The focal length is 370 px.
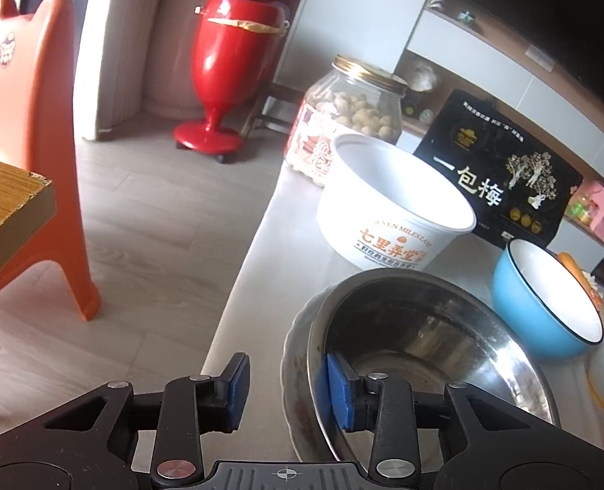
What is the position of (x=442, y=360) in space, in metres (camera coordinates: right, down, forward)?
(0.099, 0.079, 0.238)

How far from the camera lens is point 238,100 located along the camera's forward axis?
1166 millimetres

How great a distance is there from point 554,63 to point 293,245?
1.89m

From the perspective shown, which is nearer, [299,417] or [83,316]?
[299,417]

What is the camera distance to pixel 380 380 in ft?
0.32

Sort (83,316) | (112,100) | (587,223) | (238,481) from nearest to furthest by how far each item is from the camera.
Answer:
(238,481) → (83,316) → (112,100) → (587,223)

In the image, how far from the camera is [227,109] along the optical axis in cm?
119.8

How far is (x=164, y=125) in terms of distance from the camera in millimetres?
1333

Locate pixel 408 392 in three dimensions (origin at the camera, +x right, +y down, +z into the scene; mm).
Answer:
(28, 38, 89)

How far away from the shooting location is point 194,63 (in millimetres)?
1064

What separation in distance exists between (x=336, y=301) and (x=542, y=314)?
0.20 meters

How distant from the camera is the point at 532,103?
54.44 inches

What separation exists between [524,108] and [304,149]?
1.52 metres

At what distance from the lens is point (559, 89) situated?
54.90 inches

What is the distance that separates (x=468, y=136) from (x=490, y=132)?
0.102 ft

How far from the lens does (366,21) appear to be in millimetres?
1281

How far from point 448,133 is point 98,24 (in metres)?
1.04

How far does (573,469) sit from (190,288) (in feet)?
2.58

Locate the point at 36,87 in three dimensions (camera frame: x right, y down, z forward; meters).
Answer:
(-0.309, -0.195, 0.328)

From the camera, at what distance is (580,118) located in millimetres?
1367

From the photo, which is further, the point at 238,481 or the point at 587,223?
the point at 587,223

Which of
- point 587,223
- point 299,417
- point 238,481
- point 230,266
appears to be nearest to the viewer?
point 238,481

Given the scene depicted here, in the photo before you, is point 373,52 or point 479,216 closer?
point 479,216
